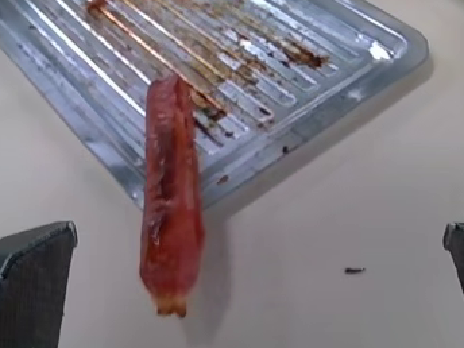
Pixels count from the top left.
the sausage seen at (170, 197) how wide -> 1.8 cm
